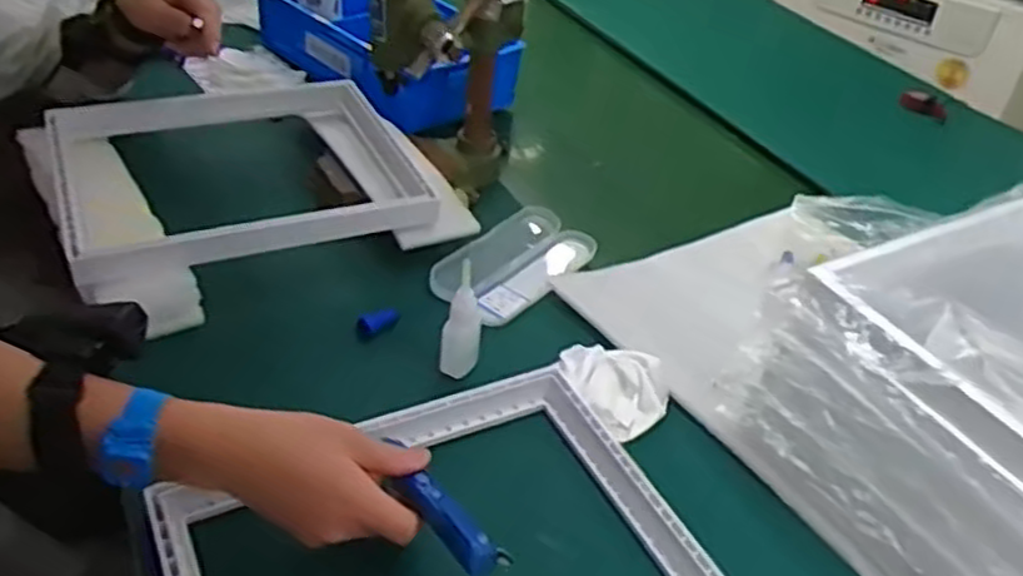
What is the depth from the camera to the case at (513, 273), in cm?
83.3
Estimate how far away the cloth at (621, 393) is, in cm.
70.5
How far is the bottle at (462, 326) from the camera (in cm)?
70.2
